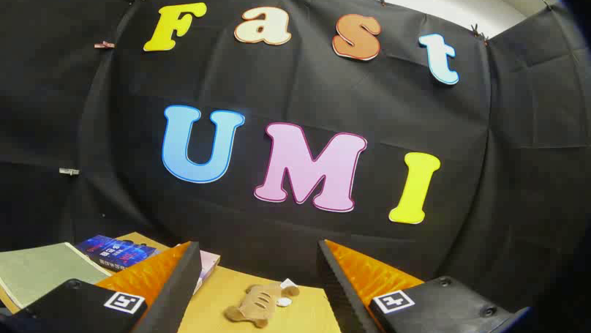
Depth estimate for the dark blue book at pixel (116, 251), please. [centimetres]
Approximately 55.9 centimetres.
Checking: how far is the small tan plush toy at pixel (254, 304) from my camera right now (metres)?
That's 0.526 metres.
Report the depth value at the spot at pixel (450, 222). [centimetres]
It's about 81.4 centimetres away.
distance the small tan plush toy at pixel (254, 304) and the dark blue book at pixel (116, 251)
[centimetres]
46.5 centimetres
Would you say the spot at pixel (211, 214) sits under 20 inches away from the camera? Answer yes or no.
No.
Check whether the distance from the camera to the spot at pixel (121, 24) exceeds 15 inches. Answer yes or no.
Yes.
